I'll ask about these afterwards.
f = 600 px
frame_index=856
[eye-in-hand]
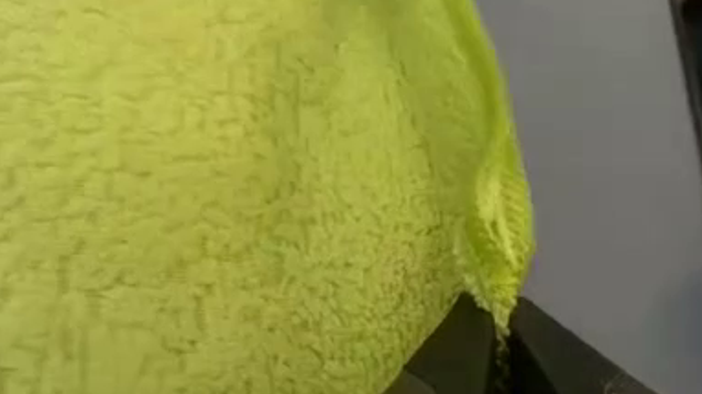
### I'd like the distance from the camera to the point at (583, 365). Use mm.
~72 mm

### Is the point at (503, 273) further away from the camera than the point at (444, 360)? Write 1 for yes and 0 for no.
1

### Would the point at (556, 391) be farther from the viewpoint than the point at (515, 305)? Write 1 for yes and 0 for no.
0

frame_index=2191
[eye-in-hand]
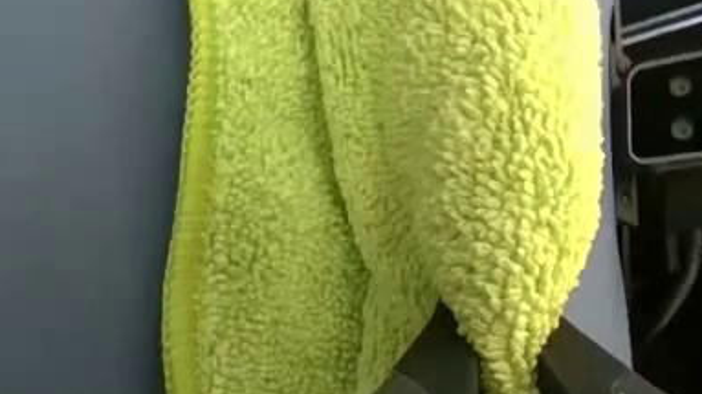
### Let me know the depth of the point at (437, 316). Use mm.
~93 mm

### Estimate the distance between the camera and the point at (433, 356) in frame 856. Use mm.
~78 mm

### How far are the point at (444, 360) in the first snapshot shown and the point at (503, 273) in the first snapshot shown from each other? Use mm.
~33 mm

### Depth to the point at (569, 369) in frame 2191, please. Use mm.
~71 mm

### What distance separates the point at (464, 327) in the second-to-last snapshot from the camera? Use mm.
~88 mm

